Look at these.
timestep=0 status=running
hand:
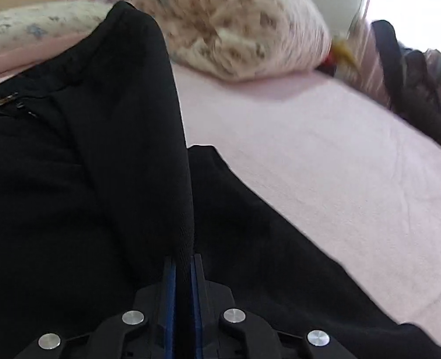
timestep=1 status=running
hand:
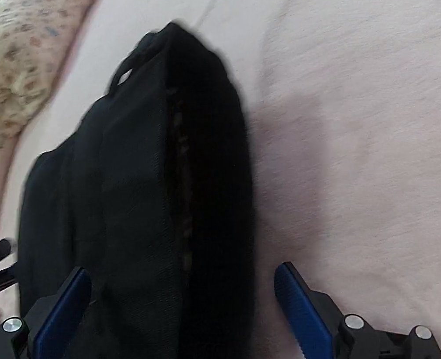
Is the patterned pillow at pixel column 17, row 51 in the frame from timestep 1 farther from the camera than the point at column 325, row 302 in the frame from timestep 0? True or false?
true
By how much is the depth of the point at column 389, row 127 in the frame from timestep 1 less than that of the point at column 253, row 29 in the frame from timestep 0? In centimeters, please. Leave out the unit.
36.3
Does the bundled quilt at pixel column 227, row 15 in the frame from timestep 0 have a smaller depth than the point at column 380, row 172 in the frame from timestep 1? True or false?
false
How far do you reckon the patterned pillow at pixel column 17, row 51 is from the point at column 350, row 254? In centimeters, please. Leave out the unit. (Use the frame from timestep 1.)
72.0
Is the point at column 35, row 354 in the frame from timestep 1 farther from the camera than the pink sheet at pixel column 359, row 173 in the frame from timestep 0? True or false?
false
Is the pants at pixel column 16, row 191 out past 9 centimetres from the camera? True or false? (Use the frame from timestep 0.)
true
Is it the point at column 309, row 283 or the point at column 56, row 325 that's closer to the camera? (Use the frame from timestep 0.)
point at column 56, row 325
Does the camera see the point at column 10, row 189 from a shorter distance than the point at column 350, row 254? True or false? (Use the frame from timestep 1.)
false
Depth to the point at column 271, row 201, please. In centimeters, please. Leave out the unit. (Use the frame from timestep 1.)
12.8
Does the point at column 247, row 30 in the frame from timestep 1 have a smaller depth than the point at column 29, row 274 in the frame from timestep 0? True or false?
false
